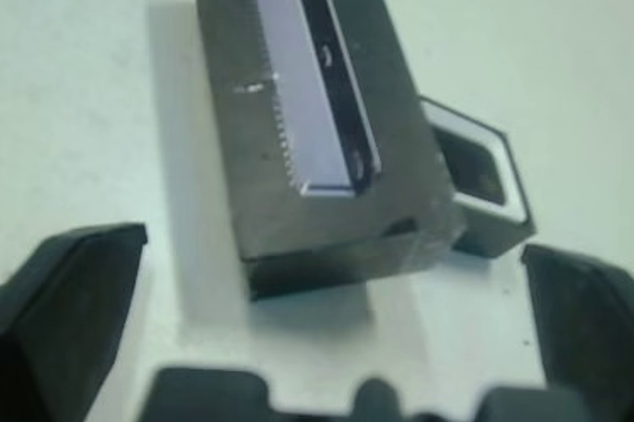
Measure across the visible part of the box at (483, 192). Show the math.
Physical size ≈ 5.3 cm
Edges: (466, 118), (499, 255)
Size in pixels = sqrt((499 - 466)^2 + (255 - 118)^2) = 141 px
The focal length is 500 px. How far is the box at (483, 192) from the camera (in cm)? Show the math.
Depth = focal length * physical size / size in pixels = 500 * 5.3 / 141 = 18.8 cm
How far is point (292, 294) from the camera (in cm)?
13.8
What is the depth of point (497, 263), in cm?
19.6
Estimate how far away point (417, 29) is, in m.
0.245
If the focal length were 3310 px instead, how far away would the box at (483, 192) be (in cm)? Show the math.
Depth = focal length * physical size / size in pixels = 3310 * 5.3 / 141 = 124.4 cm
